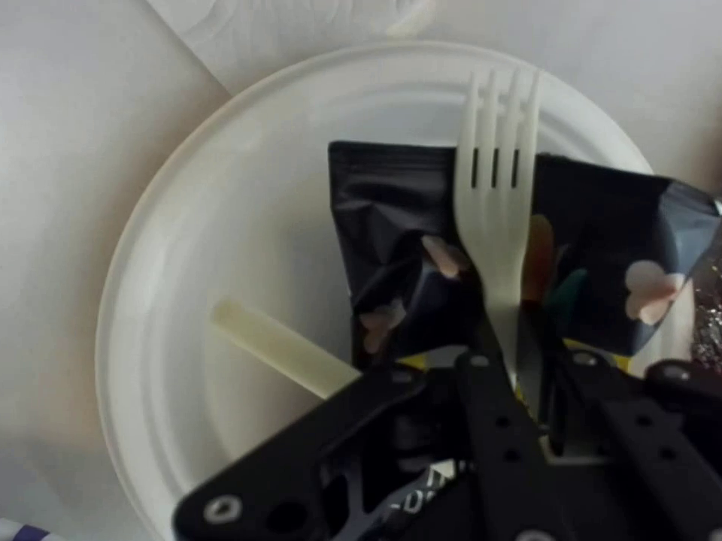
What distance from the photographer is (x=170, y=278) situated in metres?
0.187

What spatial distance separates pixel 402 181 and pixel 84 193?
11.0 cm

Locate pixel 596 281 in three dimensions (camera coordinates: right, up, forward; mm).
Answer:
(64, -3, 144)

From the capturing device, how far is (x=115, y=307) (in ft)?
0.595

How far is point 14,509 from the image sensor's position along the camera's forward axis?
20.2 centimetres

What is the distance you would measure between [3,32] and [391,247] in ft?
0.460

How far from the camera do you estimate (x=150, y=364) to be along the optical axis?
0.190 m

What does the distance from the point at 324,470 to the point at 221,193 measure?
117 millimetres

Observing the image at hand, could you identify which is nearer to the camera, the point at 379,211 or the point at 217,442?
the point at 379,211

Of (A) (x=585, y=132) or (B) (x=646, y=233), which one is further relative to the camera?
(A) (x=585, y=132)

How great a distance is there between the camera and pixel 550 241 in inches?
5.99

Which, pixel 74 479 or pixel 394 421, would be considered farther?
pixel 74 479

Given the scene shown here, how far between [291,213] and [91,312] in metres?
0.076

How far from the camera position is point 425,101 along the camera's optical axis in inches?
7.57

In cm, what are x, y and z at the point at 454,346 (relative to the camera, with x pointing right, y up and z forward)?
(2.7, -2.2, 15.7)

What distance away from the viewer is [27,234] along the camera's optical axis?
0.625 ft

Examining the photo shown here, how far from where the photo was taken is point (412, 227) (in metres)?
0.155

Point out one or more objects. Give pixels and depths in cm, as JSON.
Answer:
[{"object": "black packet", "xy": [591, 225], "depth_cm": 14.4}, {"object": "white plate", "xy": [137, 300], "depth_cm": 18.3}, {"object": "white plastic fork", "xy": [496, 219], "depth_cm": 15.6}]
